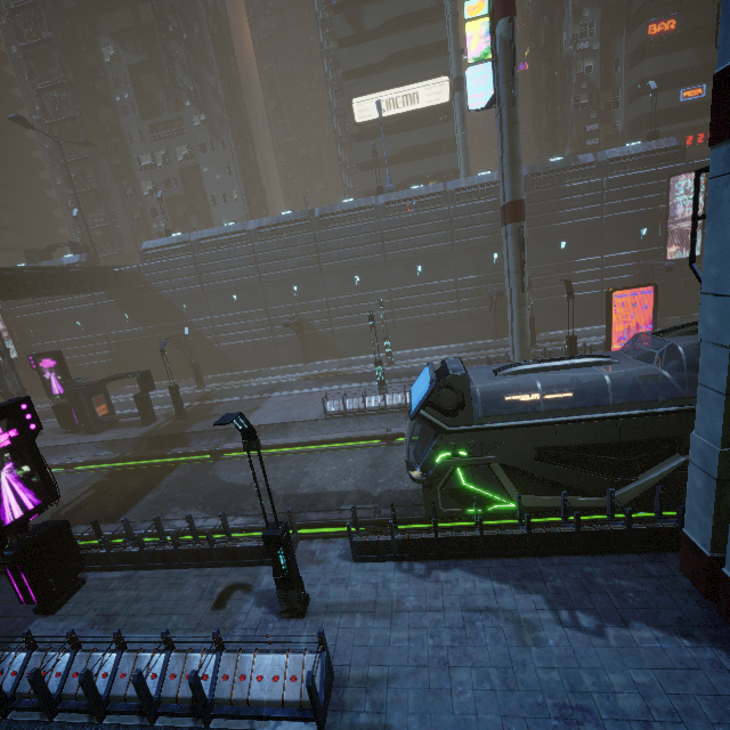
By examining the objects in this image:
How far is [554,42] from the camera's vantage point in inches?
1516

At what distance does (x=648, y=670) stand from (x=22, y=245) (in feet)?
259

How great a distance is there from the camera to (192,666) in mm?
7707

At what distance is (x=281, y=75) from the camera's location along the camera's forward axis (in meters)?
64.9

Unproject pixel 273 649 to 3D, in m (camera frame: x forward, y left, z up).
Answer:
(7.66, 1.93, -5.97)

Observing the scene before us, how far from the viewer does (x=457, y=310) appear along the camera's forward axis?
33.2 meters

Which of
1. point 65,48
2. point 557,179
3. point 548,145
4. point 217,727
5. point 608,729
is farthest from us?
point 65,48

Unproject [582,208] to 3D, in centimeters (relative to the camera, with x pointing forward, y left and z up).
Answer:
(2978, -1773, 1280)

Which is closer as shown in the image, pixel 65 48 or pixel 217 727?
pixel 217 727

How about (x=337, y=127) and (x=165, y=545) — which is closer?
(x=165, y=545)

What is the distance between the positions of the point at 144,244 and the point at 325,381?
78.2 feet

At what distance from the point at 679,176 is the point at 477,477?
108ft

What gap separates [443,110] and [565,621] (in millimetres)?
46100

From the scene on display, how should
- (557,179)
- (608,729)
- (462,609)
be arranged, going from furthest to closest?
(557,179)
(462,609)
(608,729)

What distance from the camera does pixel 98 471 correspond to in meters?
22.1

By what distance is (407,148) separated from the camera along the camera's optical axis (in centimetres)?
4100

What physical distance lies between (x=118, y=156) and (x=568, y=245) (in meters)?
54.3

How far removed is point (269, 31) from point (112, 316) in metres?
58.5

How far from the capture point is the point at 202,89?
43.8 m

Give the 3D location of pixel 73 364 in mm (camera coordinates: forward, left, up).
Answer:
(39969, 31913, 62)

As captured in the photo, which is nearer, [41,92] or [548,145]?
[548,145]

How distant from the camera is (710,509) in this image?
743cm

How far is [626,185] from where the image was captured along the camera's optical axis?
29031 millimetres
